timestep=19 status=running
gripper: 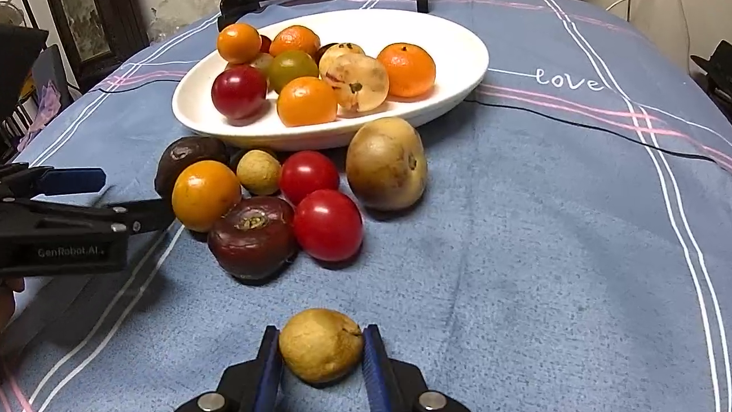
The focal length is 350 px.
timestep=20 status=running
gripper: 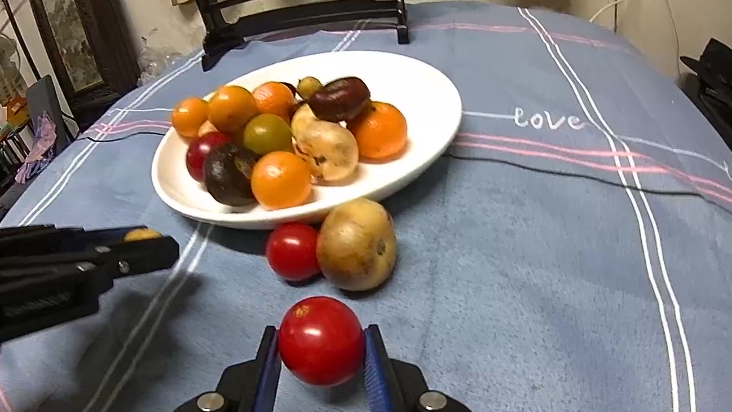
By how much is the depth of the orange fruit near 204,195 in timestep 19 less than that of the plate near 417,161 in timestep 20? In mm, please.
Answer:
26
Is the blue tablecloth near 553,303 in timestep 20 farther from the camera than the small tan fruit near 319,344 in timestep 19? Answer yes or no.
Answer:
yes
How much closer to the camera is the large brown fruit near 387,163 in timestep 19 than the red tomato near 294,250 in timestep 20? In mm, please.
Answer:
36
